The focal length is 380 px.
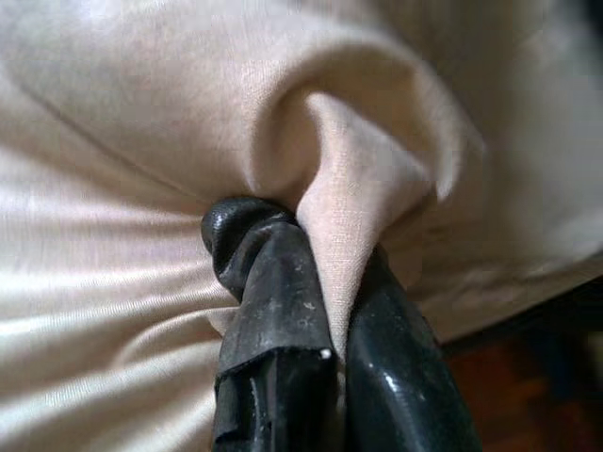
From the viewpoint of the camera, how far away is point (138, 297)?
3.89 inches

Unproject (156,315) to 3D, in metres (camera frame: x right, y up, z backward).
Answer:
(-0.038, -0.025, -0.099)

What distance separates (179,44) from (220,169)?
1.02 inches

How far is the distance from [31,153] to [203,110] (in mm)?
55

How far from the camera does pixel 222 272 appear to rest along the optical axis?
0.085 metres

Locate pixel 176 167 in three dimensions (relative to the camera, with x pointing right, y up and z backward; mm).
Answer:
(-29, 13, -88)

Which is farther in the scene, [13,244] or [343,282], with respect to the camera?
[13,244]

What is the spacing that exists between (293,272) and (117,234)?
0.206ft

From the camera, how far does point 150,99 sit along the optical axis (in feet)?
0.254

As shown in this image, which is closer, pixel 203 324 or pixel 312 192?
pixel 312 192

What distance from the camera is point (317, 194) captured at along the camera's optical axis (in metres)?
0.069

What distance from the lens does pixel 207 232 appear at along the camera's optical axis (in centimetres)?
8.4

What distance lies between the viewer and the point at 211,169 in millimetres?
84

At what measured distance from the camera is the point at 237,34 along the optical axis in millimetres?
72

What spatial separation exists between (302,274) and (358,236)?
0.011 meters

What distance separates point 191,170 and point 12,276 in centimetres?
5.8

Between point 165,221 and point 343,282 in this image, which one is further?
point 165,221

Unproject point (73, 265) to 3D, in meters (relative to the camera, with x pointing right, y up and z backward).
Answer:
(-0.061, -0.011, -0.100)

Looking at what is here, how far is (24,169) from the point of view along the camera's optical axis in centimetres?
9.9

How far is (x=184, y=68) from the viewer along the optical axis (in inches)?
2.89

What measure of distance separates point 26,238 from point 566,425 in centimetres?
119.4
